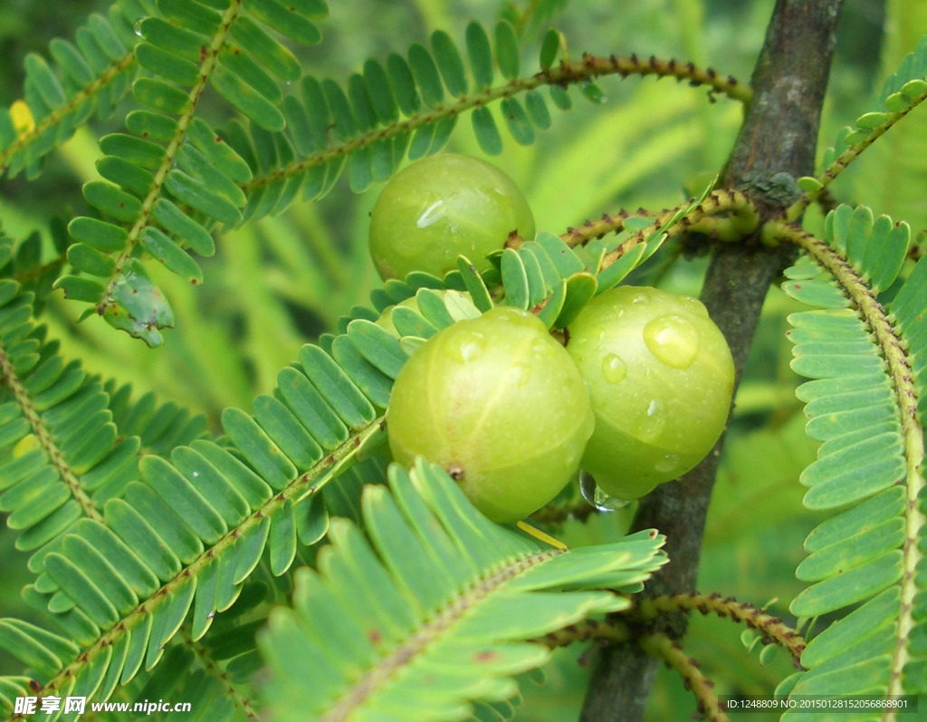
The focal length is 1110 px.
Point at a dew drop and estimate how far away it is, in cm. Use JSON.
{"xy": [597, 494], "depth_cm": 16.0}
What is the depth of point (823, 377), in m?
0.148
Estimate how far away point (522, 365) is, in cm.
13.1
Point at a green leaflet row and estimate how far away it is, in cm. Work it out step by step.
Pixel: (434, 607)
Endpoints: (264, 654), (662, 540)
Apparent size = √((662 - 264)² + (654 - 540)²) = 414 px
Actual size ≈ 4.2 cm
Distance = focal length × actual size / apparent size = 1110 × 4.2 / 414 = 11.3 cm
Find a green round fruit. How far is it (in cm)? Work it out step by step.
Pixel: (494, 411)
Endpoints: (427, 342), (563, 486)
Apparent size = √((563 - 427)² + (486 - 342)²) = 198 px
Actual size ≈ 2.3 cm
Distance = focal length × actual size / apparent size = 1110 × 2.3 / 198 = 12.9 cm
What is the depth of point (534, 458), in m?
0.131
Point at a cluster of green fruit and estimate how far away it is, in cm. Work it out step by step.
Pixel: (535, 380)
Endpoints: (371, 227), (683, 472)
Apparent size = √((683 - 371)² + (472 - 227)²) = 397 px
Actual size ≈ 5.0 cm
Distance = focal length × actual size / apparent size = 1110 × 5.0 / 397 = 14.0 cm
